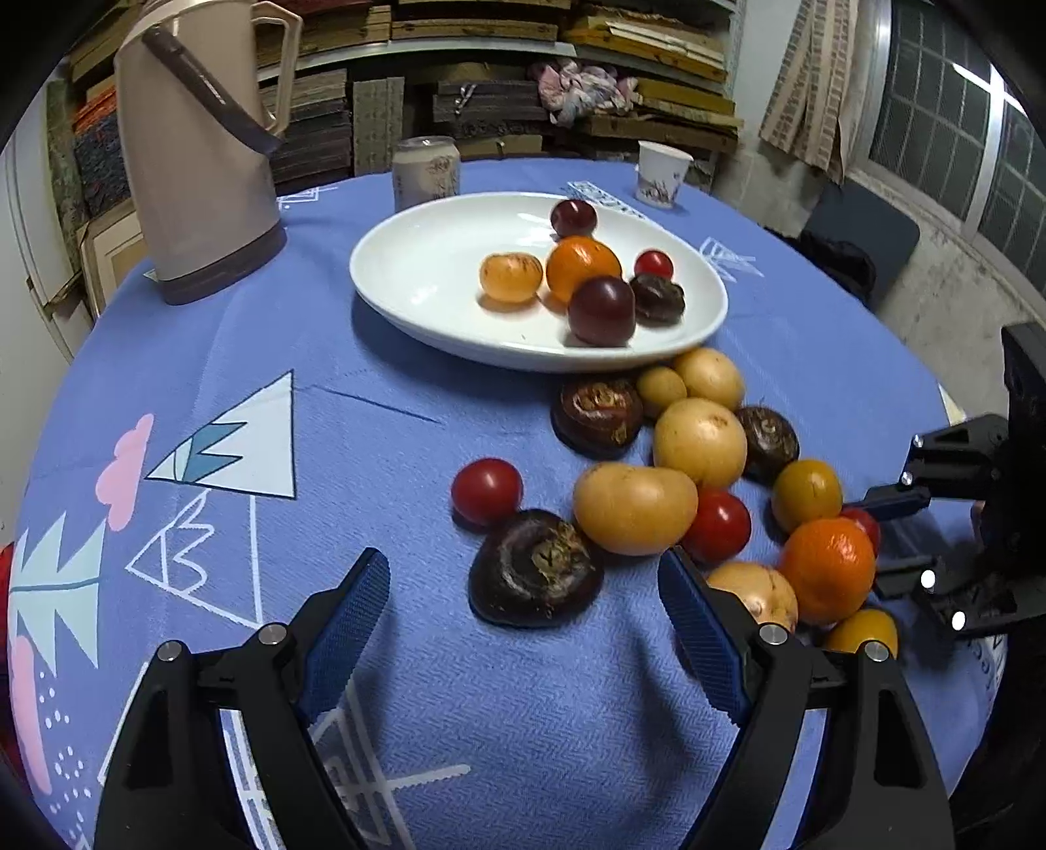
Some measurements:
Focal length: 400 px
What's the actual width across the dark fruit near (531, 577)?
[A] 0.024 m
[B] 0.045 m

B

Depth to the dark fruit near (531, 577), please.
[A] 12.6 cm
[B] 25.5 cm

A

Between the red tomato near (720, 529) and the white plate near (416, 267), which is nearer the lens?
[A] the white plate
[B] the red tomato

B

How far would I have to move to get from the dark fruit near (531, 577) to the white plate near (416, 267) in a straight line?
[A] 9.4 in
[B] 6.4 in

A

